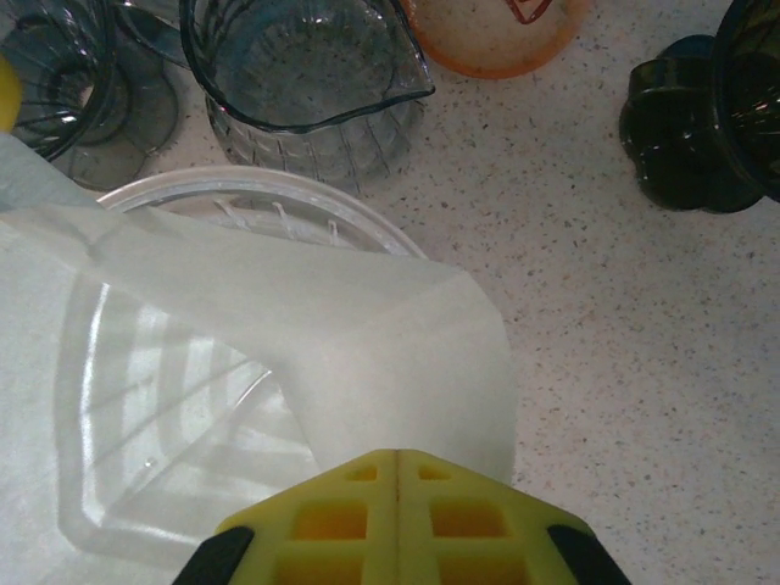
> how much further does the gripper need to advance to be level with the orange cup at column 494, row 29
about 229 mm
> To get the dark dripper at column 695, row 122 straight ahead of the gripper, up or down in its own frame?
up
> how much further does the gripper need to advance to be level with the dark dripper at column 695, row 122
about 197 mm
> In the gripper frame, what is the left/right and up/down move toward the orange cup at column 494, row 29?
53 mm right / 89 mm up
